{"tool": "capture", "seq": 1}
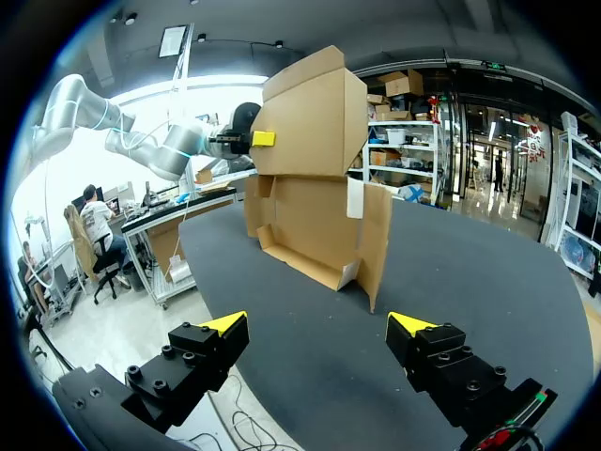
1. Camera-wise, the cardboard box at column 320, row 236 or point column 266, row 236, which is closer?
the cardboard box at column 320, row 236
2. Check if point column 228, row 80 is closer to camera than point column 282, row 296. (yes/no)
no
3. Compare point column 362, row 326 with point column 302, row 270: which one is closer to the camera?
point column 362, row 326
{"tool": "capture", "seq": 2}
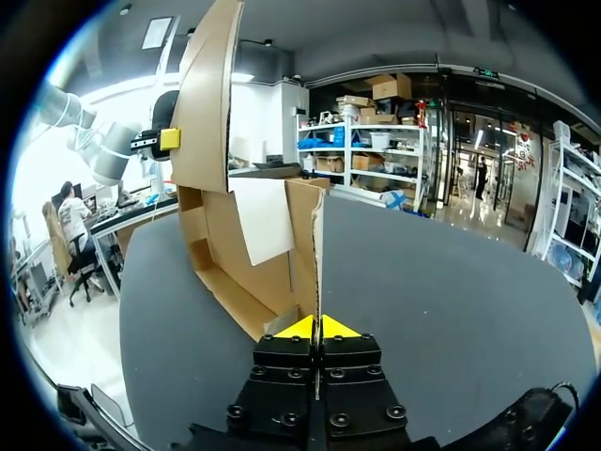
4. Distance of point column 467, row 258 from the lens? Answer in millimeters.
roughly 297 mm
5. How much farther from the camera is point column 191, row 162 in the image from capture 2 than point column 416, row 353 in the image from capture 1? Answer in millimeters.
75 mm
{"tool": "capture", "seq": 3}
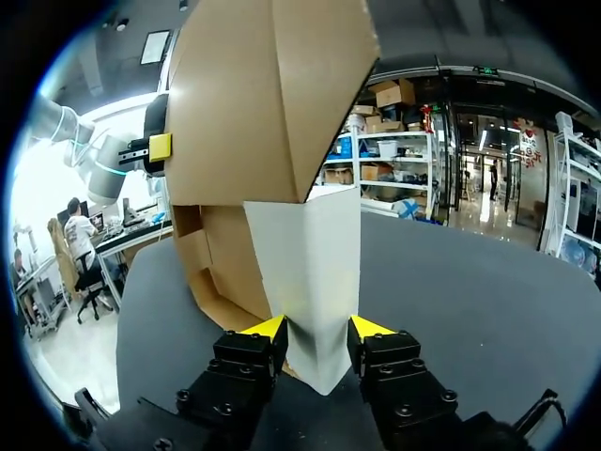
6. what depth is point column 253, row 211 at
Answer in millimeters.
roughly 91 mm
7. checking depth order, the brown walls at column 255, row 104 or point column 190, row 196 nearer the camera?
the brown walls at column 255, row 104
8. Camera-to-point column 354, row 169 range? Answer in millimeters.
roughly 2887 mm
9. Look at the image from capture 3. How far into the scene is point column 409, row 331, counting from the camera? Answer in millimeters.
roughly 167 mm
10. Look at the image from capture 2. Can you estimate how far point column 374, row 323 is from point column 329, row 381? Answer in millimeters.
roughly 140 mm
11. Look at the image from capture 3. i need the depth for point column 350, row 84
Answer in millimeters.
roughly 62 mm
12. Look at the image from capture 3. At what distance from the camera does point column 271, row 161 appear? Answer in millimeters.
roughly 83 mm
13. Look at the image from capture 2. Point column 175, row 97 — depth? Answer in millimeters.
roughly 189 mm
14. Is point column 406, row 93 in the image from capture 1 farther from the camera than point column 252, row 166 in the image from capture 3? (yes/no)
yes
